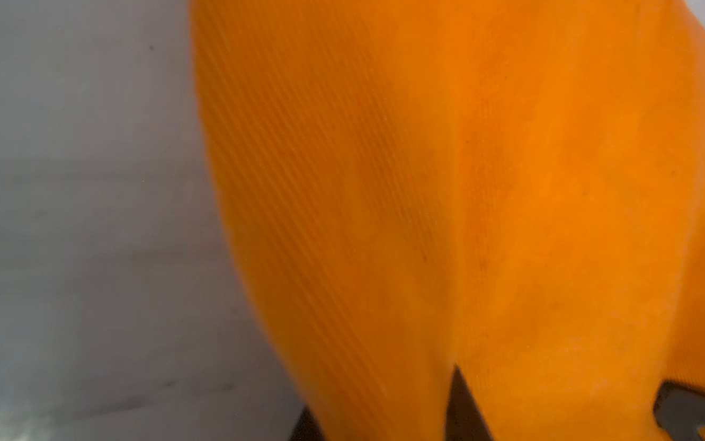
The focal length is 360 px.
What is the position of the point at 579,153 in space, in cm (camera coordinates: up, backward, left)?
(1.9, -9.8, -6.9)

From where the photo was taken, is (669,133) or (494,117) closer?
(494,117)

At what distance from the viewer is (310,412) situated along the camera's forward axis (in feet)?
0.262

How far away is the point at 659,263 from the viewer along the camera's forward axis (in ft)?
0.386

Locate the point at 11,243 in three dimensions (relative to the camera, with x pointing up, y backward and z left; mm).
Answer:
(-3, -69, 57)

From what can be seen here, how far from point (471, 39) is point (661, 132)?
0.088 metres

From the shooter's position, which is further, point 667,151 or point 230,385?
point 667,151

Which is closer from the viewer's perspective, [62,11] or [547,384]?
[62,11]

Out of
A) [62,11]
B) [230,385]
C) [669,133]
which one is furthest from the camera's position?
[669,133]

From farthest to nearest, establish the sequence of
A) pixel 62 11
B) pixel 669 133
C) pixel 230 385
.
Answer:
pixel 669 133 → pixel 230 385 → pixel 62 11

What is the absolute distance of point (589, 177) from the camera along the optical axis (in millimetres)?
101

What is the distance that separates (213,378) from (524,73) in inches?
3.94

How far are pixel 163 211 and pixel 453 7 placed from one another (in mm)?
73

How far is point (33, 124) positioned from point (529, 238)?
0.359 feet

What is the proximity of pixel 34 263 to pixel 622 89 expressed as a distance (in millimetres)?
153

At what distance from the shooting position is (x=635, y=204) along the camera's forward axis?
10.9 centimetres

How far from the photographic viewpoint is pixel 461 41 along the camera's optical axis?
0.248ft

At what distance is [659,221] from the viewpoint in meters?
0.114

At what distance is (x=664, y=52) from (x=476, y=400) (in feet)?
0.418

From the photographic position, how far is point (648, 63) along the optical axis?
0.105 m

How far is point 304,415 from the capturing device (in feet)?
0.262

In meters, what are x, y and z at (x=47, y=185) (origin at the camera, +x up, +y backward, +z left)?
(0.006, -0.069, 0.052)

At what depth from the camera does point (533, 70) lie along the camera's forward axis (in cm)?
8.5
